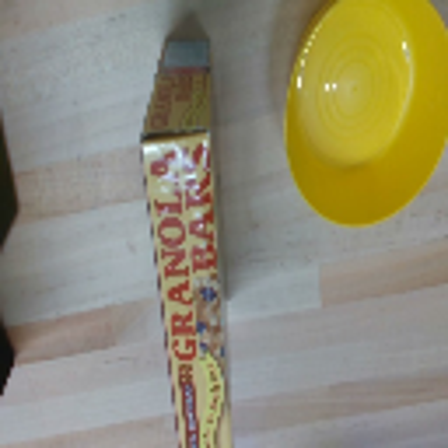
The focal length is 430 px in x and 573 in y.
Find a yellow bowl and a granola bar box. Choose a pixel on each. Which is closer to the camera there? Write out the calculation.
Yellow bowl: at (372, 110), depth ≈ 32.2 cm
Granola bar box: at (194, 264), depth ≈ 20.4 cm
Compare the depths: 20.4 < 32.2
Closer: granola bar box
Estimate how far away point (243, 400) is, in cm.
43.3
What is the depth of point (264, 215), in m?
0.353
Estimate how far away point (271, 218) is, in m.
0.355
